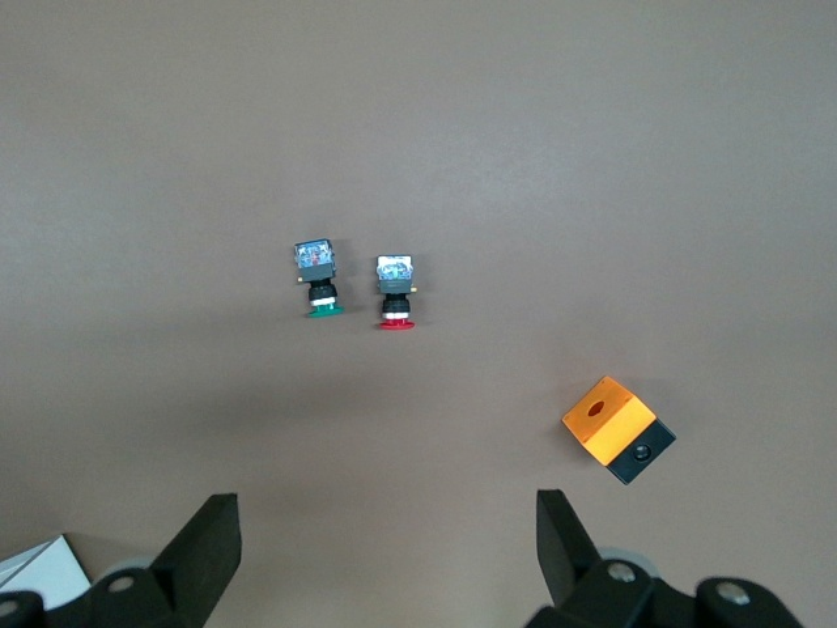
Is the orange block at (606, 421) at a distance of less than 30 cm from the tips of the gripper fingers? no
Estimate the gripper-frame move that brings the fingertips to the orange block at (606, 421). 19.9 cm right, then 8.5 cm down, then 33.1 cm forward
